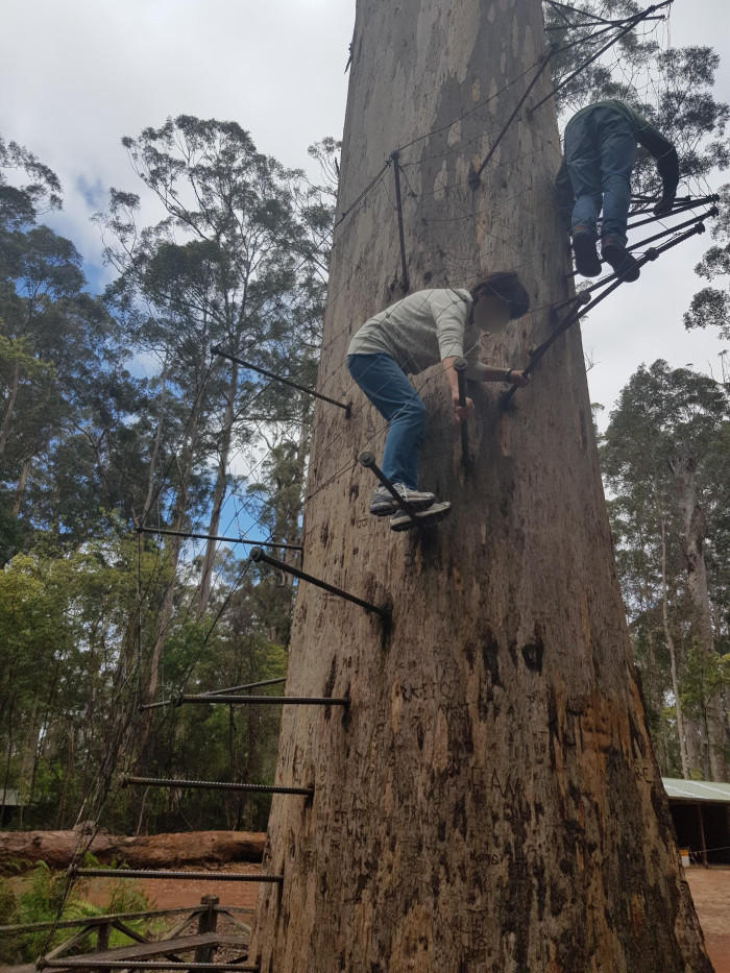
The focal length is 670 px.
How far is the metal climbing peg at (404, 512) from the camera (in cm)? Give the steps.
Edge pixels: (368, 451), (407, 529)
Real span ≈ 22.2 cm
Span in the image = √((407 - 368)² + (529 - 451)²) = 87 px
Distance from the camera = focal length × real span / span in the image = 670 × 22.2 / 87 = 171.0 cm
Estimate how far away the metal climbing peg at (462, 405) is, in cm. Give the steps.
Edge pixels: (459, 362), (466, 470)
Real span ≈ 30.8 cm
Span in the image = √((466 - 459)² + (470 - 362)²) = 108 px
Distance from the camera = focal length × real span / span in the image = 670 × 30.8 / 108 = 191.1 cm
